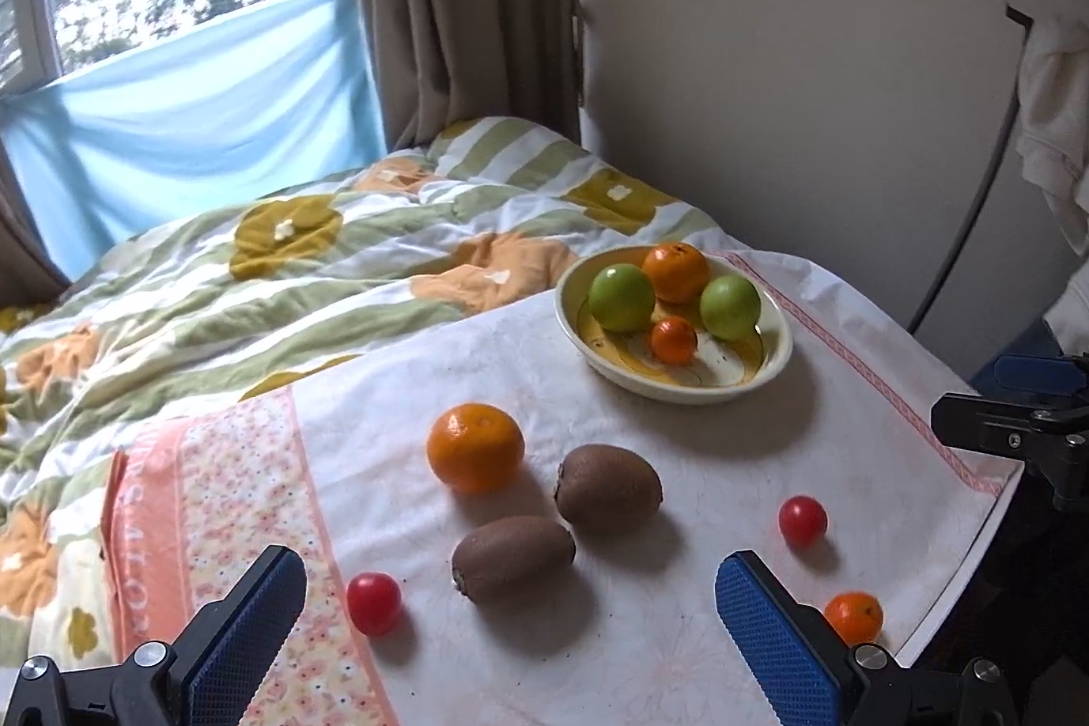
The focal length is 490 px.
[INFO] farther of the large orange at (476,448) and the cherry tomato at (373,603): the large orange
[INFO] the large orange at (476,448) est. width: 5.8 centimetres
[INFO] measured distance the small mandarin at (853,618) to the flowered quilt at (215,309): 93.5 centimetres
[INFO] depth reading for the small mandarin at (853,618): 19.7 centimetres
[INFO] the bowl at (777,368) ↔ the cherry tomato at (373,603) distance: 30.4 centimetres
